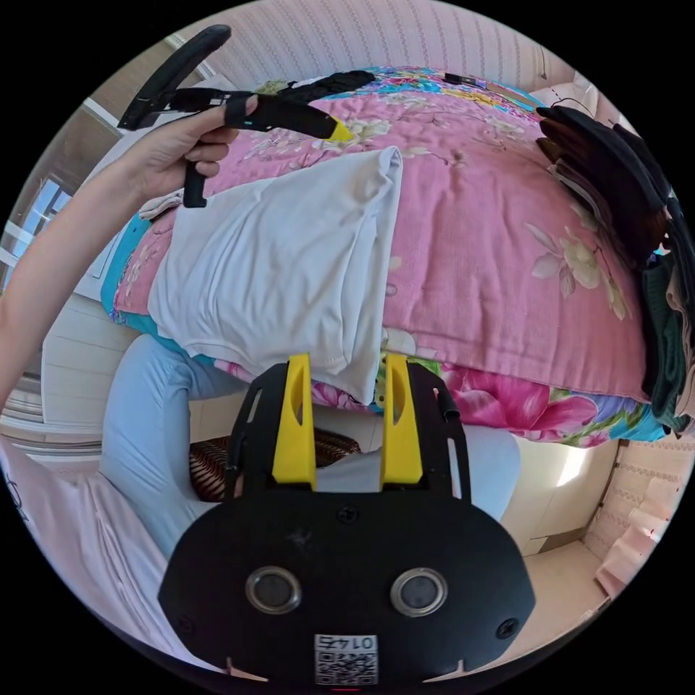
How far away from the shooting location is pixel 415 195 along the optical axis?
0.194m

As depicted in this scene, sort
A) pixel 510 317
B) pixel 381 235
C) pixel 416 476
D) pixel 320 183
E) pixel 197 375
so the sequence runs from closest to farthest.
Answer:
1. pixel 416 476
2. pixel 510 317
3. pixel 381 235
4. pixel 320 183
5. pixel 197 375

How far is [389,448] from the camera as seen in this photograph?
0.066m

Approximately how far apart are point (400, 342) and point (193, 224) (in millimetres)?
468

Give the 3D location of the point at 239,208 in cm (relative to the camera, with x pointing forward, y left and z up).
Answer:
(26.6, 18.6, 25.0)

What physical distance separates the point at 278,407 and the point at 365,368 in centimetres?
13.1

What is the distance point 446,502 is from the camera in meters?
0.045

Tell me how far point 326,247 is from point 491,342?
19.2 centimetres

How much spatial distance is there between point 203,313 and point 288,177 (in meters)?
0.263

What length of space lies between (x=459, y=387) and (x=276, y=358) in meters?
0.209

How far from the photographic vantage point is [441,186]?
18.9 centimetres

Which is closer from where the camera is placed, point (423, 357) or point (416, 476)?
point (416, 476)

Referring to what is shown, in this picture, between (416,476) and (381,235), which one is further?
(381,235)

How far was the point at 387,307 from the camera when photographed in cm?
18.8

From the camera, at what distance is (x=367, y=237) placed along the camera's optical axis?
18.6 centimetres

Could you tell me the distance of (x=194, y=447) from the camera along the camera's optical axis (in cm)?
34.0

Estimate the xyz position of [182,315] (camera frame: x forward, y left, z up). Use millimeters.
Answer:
(280, 287, 67)

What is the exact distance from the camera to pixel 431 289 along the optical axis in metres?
0.178

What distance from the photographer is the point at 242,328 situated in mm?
245

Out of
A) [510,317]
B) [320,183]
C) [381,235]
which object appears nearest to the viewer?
[510,317]

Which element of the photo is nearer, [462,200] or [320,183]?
[462,200]

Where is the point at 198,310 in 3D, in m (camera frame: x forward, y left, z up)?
(0.262, 0.234, 0.067)

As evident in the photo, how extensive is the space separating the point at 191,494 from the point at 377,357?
384 millimetres
